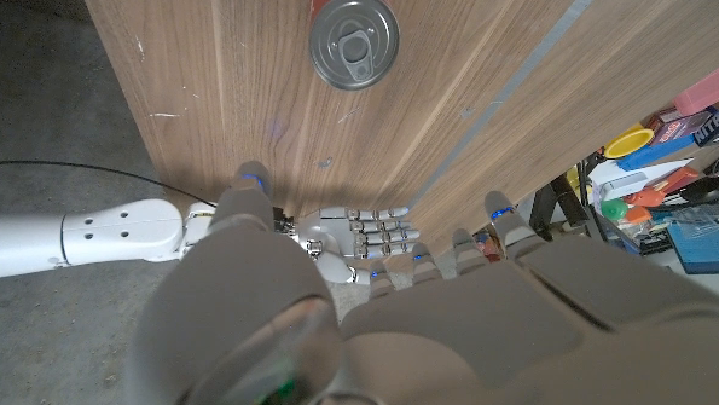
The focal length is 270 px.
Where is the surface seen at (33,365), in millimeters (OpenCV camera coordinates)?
(-751, 345, 581)

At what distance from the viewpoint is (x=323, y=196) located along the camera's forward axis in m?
0.53

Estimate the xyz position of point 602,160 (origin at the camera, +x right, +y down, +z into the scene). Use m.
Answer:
(0.625, -0.099, 0.714)

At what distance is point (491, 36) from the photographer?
31.3cm

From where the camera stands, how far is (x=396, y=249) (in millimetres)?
464

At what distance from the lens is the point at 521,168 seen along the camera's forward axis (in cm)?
52.4

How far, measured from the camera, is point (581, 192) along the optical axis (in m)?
0.70

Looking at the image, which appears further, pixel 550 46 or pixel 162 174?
pixel 162 174

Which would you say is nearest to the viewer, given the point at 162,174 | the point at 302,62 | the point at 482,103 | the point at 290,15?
the point at 290,15

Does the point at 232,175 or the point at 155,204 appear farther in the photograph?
the point at 232,175

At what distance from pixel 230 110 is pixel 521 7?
13.87 inches

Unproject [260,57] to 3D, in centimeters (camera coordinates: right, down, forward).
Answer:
(-11.1, -14.8, 30.2)

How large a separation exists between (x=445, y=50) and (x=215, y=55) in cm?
25.7

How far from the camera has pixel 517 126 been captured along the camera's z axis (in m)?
0.43

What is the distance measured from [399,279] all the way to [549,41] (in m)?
0.79

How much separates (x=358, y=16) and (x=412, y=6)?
12.4 centimetres

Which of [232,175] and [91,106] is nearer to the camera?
[232,175]

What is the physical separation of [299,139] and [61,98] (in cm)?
103.5

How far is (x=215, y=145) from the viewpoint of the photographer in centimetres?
39.9

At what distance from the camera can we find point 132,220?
34.7 cm

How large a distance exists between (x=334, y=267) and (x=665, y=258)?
6.850ft

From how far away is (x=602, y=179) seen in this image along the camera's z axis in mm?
826

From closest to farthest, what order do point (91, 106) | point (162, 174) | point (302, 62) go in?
1. point (302, 62)
2. point (162, 174)
3. point (91, 106)
